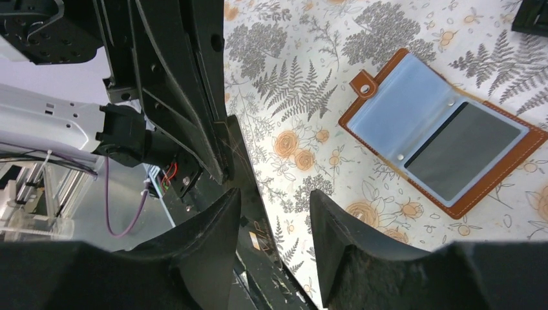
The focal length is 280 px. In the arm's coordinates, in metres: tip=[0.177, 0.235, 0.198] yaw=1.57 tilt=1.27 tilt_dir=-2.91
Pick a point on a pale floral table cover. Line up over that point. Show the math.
Pale floral table cover: pixel (301, 44)
Going straight down, the gripper lands at: (385, 220)
Error right in the picture ≈ -0.091 m
Error up in the picture ≈ 0.269 m
Picture right, in the arm's axes = (cos(yaw), sin(yaw)) = (cos(1.57), sin(1.57)) = (0.001, 1.000)
Picture up, in the arm's axes = (-sin(yaw), cos(yaw)) = (-1.000, 0.001)
Move = error right × picture right + error up × picture up = -0.091 × (0.001, 1.000) + 0.269 × (-1.000, 0.001) = (-0.269, -0.091) m
New position = tip + move = (0.177, 0.235) + (-0.269, -0.091) = (-0.092, 0.144) m
Distance to move = √((-0.269)² + (-0.091)²) = 0.284 m
Lined up to begin with (within 0.02 m)? 0.284 ≥ 0.02, so no
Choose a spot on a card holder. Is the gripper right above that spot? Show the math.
Card holder: pixel (450, 140)
Going straight down, the gripper lands at: (385, 220)
Error right in the picture ≈ 0.073 m
Error up in the picture ≈ 0.070 m
Picture right, in the arm's axes = (cos(yaw), sin(yaw)) = (cos(1.57), sin(1.57)) = (0.001, 1.000)
Picture up, in the arm's axes = (-sin(yaw), cos(yaw)) = (-1.000, 0.001)
Move = error right × picture right + error up × picture up = 0.073 × (0.001, 1.000) + 0.070 × (-1.000, 0.001) = (-0.070, 0.073) m
New position = tip + move = (0.177, 0.235) + (-0.070, 0.073) = (0.107, 0.308) m
Distance to move = √((-0.070)² + 0.073²) = 0.101 m
Lined up (within 0.02 m)? 0.101 ≥ 0.02, so no
